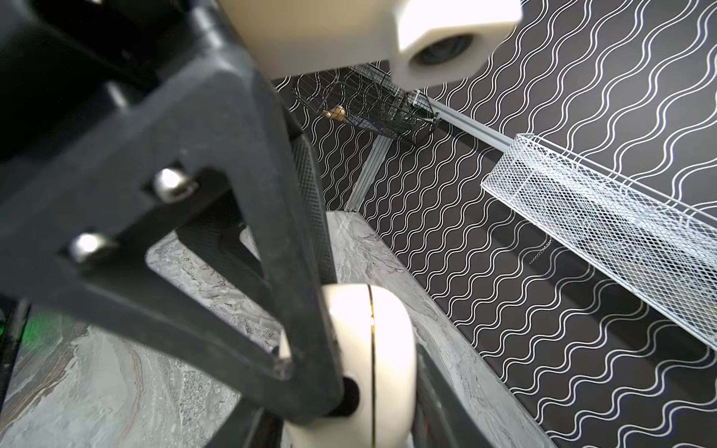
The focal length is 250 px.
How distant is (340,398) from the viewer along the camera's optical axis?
65 millimetres

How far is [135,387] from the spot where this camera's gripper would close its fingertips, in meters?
0.34

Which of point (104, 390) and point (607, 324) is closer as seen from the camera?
point (104, 390)

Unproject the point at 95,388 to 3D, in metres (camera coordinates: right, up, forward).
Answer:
(-0.275, -0.176, 0.274)

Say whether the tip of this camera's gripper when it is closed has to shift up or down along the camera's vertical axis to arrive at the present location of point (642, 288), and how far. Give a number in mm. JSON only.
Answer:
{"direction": "down", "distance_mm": 38}

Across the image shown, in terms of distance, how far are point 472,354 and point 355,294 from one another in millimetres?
629

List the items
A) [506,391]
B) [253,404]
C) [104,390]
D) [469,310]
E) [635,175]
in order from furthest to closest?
[469,310]
[506,391]
[635,175]
[104,390]
[253,404]

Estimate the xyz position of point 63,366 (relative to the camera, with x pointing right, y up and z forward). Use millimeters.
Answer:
(-313, -155, 277)

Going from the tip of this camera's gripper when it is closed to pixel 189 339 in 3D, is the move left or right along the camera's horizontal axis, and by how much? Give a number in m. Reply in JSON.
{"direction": "left", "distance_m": 0.036}

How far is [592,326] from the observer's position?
1.548 feet

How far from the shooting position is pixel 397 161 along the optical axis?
0.82 m

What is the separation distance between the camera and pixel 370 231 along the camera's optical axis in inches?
32.29

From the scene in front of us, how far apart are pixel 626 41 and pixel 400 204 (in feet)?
1.80

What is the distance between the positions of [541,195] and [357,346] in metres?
0.49

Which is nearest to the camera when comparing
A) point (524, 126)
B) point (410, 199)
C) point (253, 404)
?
point (253, 404)

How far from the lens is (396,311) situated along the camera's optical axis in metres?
0.08

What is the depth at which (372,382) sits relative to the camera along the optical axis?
7.2cm

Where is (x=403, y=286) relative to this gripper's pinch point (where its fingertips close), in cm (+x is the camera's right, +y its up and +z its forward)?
(15.5, -11.9, 56.7)

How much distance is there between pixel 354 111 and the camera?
0.72 meters

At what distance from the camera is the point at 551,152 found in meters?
0.41

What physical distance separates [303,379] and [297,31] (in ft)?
0.29

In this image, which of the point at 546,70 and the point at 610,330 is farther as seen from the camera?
the point at 546,70

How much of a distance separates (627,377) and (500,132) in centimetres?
49.3

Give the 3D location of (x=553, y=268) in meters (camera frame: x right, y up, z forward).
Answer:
(0.431, -0.099, 0.517)

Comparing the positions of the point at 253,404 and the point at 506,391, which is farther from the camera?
the point at 506,391

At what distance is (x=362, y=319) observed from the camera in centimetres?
7.6
